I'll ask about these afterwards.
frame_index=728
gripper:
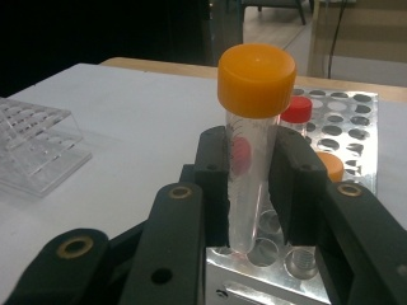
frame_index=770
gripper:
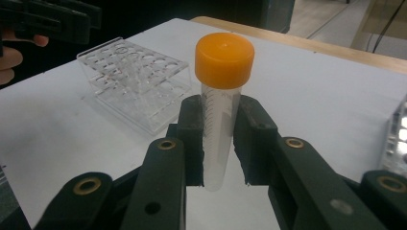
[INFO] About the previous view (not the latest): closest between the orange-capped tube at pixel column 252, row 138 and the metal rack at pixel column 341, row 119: orange-capped tube
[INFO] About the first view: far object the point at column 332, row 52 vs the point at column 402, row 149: point at column 332, row 52
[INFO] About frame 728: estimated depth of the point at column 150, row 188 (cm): 32.4
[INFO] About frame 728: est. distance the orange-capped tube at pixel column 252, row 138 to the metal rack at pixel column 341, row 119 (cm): 21.6
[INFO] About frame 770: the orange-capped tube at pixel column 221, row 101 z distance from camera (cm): 7.9
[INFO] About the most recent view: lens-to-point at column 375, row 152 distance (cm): 23.6
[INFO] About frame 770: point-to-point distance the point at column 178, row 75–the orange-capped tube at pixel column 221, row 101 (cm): 31.2
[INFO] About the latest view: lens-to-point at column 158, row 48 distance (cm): 47.2
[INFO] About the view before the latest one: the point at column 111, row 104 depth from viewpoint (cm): 50.3
